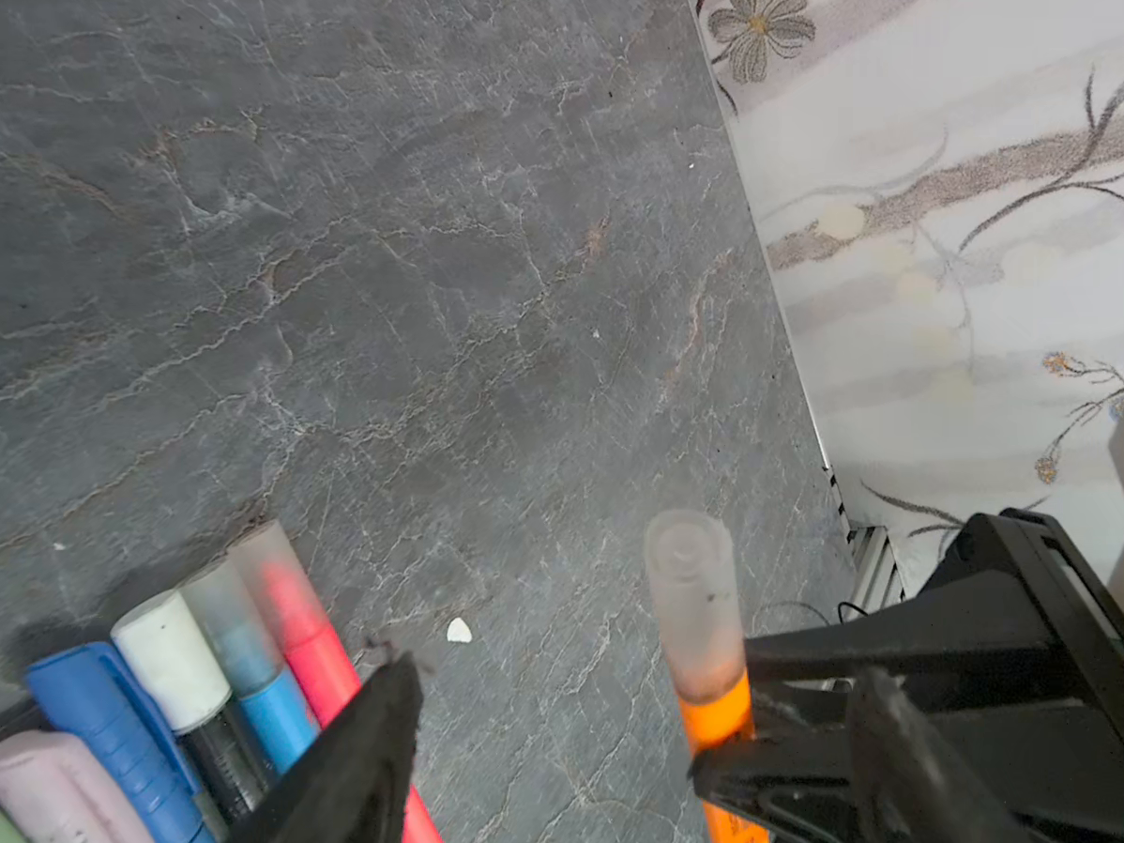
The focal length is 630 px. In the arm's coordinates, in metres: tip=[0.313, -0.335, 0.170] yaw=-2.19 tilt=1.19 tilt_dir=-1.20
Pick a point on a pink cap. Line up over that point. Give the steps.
Pink cap: pixel (59, 795)
Going straight down, the gripper lands at: (204, 666)
Gap right in the image ≈ -0.025 m
Gap up in the image ≈ -0.024 m
Image right, in the arm's axes = (cos(yaw), sin(yaw)) = (cos(-2.19), sin(-2.19)) = (-0.580, -0.814)
Image up, in the arm's axes = (-sin(yaw), cos(yaw)) = (0.814, -0.580)
Move = gap right * image right + gap up * image up = -0.025 * (-0.580, -0.814) + (-0.024) * (0.814, -0.580) = (-0.005, 0.034) m
Target = tip + move = (0.313, -0.335) + (-0.005, 0.034) = (0.308, -0.301) m
Length of the move = sqrt((-0.005)^2 + 0.034^2) = 0.034 m
Lined up before the move (within 0.02 m)? 0.034 >= 0.02, so no
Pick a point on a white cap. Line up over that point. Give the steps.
White cap: pixel (159, 638)
Going straight down, the gripper lands at: (204, 666)
Gap right in the image ≈ -0.012 m
Gap up in the image ≈ 0.007 m
Image right, in the arm's axes = (cos(yaw), sin(yaw)) = (cos(-2.19), sin(-2.19)) = (-0.580, -0.814)
Image up, in the arm's axes = (-sin(yaw), cos(yaw)) = (0.814, -0.580)
Move = gap right * image right + gap up * image up = -0.012 * (-0.580, -0.814) + 0.007 * (0.814, -0.580) = (0.013, 0.006) m
Target = tip + move = (0.313, -0.335) + (0.013, 0.006) = (0.326, -0.329) m
Length of the move = sqrt(0.013^2 + 0.006^2) = 0.014 m
Lined up before the move (within 0.02 m)? 0.014 < 0.02, so yes
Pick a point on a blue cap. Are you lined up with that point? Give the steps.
Blue cap: pixel (97, 705)
Going straight down, the gripper lands at: (204, 666)
Gap right in the image ≈ -0.022 m
Gap up in the image ≈ -0.007 m
Image right, in the arm's axes = (cos(yaw), sin(yaw)) = (cos(-2.19), sin(-2.19)) = (-0.580, -0.814)
Image up, in the arm's axes = (-sin(yaw), cos(yaw)) = (0.814, -0.580)
Move = gap right * image right + gap up * image up = -0.022 * (-0.580, -0.814) + (-0.007) * (0.814, -0.580) = (0.007, 0.022) m
Target = tip + move = (0.313, -0.335) + (0.007, 0.022) = (0.320, -0.313) m
Length of the move = sqrt(0.007^2 + 0.022^2) = 0.023 m
Lined up (within 0.02 m)? 0.023 >= 0.02, so no
